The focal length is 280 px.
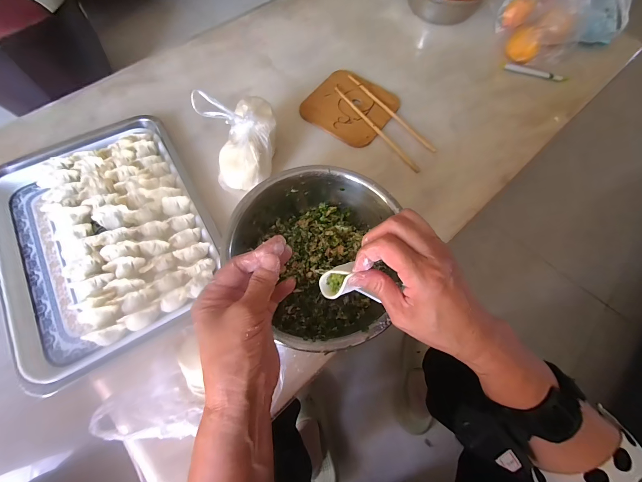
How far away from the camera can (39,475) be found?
0.685 meters

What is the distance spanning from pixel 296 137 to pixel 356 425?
69.0cm

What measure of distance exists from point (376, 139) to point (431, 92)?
17.9 cm

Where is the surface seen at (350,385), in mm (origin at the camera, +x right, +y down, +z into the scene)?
(76, 372, 728)

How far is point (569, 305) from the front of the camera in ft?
2.721

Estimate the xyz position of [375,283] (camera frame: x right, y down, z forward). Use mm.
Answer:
(45, 35, 233)

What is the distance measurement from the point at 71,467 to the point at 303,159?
1.015 meters

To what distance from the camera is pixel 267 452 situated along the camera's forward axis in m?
0.216

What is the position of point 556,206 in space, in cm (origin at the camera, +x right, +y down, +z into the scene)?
(77.0, -11.3, 92.3)

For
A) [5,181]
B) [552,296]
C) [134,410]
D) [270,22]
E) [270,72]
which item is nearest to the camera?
[134,410]

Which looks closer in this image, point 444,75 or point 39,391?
point 39,391

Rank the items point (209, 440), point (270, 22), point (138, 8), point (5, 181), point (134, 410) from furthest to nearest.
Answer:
point (138, 8) → point (270, 22) → point (5, 181) → point (134, 410) → point (209, 440)

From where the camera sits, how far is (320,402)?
0.678 meters

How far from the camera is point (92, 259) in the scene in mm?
394

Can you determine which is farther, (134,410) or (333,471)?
(333,471)

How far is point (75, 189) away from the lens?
436 millimetres

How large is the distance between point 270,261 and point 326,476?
631 mm

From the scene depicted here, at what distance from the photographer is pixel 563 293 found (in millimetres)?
842

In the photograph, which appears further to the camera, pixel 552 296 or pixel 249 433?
pixel 552 296

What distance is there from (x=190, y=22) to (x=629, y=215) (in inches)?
73.23

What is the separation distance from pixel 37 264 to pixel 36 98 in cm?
76.6

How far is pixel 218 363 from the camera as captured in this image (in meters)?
0.196

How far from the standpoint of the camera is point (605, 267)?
2.832 feet
